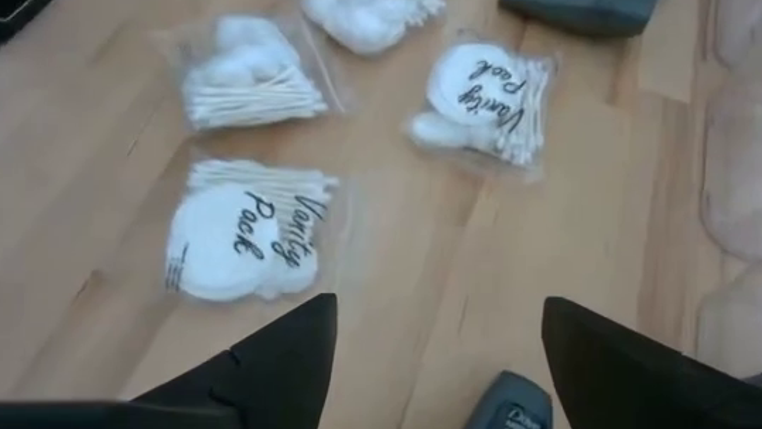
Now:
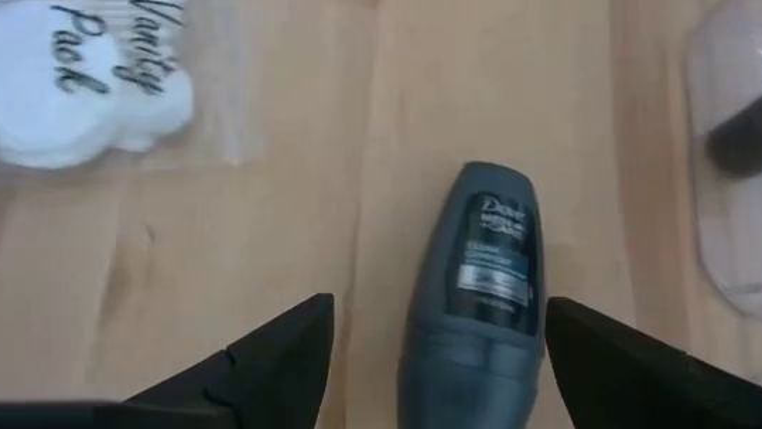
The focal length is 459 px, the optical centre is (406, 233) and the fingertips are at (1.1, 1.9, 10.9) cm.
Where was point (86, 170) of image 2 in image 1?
[232, 305]
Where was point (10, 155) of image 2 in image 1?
[188, 286]
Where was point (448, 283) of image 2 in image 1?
out of view
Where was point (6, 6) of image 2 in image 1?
[218, 183]
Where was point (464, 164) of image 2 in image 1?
[500, 372]
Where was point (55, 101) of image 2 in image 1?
[229, 257]
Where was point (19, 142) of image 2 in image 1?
[196, 279]
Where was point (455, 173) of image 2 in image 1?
[493, 376]
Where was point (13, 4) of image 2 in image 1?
[223, 183]
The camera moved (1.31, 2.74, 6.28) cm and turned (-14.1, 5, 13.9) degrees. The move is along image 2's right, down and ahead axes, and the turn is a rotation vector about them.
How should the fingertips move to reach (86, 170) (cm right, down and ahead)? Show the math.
In image 1: (232, 305)
Lens distortion: small
With the camera's turn undone = (232, 305) rotated by (14.1, -5, -13.9) degrees = (198, 238)
Shift in x = 198 - 86 = 112 px
Pixels from centre = 198 - 406 = -208 px
Depth = (focal length * move right - pixels from centre * move ahead) / shift = (459 * 1.31 - (-208) * 6.28) / 112 = (601.29 - (-1306.24)) / 112 = 1907.53 / 112 = 17.0 cm
Right of the camera = (x - centre x) * depth / focal length = (86 - 406) * 17.0 / 459 = -11.9 cm
Down from the camera = (y - centre y) * depth / focal length = (170 - 233) * 17.0 / 459 = -2.3 cm
From the fingertips = (right, down, depth) - fingertips = (-11.9, -2.3, 17.0) - (1.1, 1.9, 10.9) = (-13.0, -4.2, 6.1) cm
Between the fingers? no
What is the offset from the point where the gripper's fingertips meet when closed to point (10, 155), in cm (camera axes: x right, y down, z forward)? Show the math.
In image 1: (188, 286)
Lens distortion: small
With the camera's turn undone = (188, 286) rotated by (14.1, -5, -13.9) degrees = (146, 231)
Shift in x = 146 - 10 = 136 px
Pixels from centre = 146 - 406 = -260 px
Depth = (focal length * move right - pixels from centre * move ahead) / shift = (459 * 1.31 - (-260) * 6.28) / 136 = (601.29 - (-1632.8)) / 136 = 2234.09 / 136 = 16.4 cm
Right of the camera: about -14.3 cm
Down from the camera: about -2.8 cm
From the fingertips = (right, down, depth) - fingertips = (-14.3, -2.8, 16.4) - (1.1, 1.9, 10.9) = (-15.4, -4.7, 5.5) cm
Between the fingers? no
